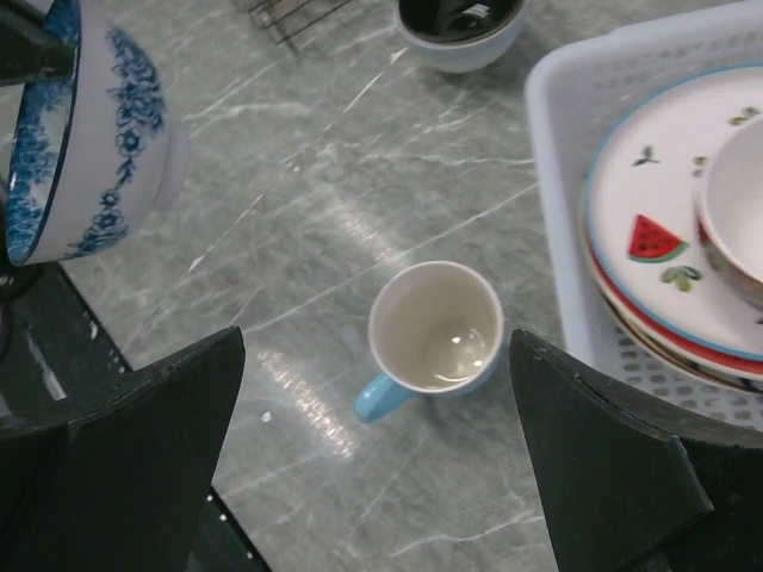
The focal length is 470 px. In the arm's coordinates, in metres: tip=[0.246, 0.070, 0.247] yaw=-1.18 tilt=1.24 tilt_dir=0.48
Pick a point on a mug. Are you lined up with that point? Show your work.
Mug: at (435, 322)
Where the gripper would land if it went straight down: (440, 394)
Gap right in the image ≈ -0.014 m
Gap up in the image ≈ 0.065 m
Image right, in the arm's axes = (cos(yaw), sin(yaw)) = (cos(-1.18), sin(-1.18)) = (0.381, -0.925)
Image up, in the arm's axes = (-sin(yaw), cos(yaw)) = (0.925, 0.381)
Move = gap right × image right + gap up × image up = -0.014 × (0.381, -0.925) + 0.065 × (0.925, 0.381) = (0.055, 0.038) m
New position = tip + move = (0.246, 0.070) + (0.055, 0.038) = (0.301, 0.108) m
Distance to move = √(0.055² + 0.038²) = 0.067 m
Lined up (within 0.02 m)? 0.067 ≥ 0.02, so no
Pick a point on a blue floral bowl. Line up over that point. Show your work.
Blue floral bowl: at (99, 157)
Where the gripper would land if it went straight down: (440, 394)
Gap right in the image ≈ -0.098 m
Gap up in the image ≈ 0.067 m
Image right, in the arm's axes = (cos(yaw), sin(yaw)) = (cos(-1.18), sin(-1.18)) = (0.381, -0.925)
Image up, in the arm's axes = (-sin(yaw), cos(yaw)) = (0.925, 0.381)
Move = gap right × image right + gap up × image up = -0.098 × (0.381, -0.925) + 0.067 × (0.925, 0.381) = (0.025, 0.116) m
New position = tip + move = (0.246, 0.070) + (0.025, 0.116) = (0.271, 0.186) m
Distance to move = √(0.025² + 0.116²) = 0.119 m
Lined up already (within 0.02 m)? 0.119 ≥ 0.02, so no
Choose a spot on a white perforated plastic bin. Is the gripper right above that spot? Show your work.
White perforated plastic bin: at (587, 82)
Where the gripper would land if it went straight down: (440, 394)
Gap right in the image ≈ 0.110 m
Gap up in the image ≈ 0.215 m
Image right, in the arm's axes = (cos(yaw), sin(yaw)) = (cos(-1.18), sin(-1.18)) = (0.381, -0.925)
Image up, in the arm's axes = (-sin(yaw), cos(yaw)) = (0.925, 0.381)
Move = gap right × image right + gap up × image up = 0.110 × (0.381, -0.925) + 0.215 × (0.925, 0.381) = (0.241, -0.020) m
New position = tip + move = (0.246, 0.070) + (0.241, -0.020) = (0.487, 0.050) m
Distance to move = √(0.241² + (-0.020)²) = 0.242 m
Lined up (within 0.02 m)? 0.242 ≥ 0.02, so no
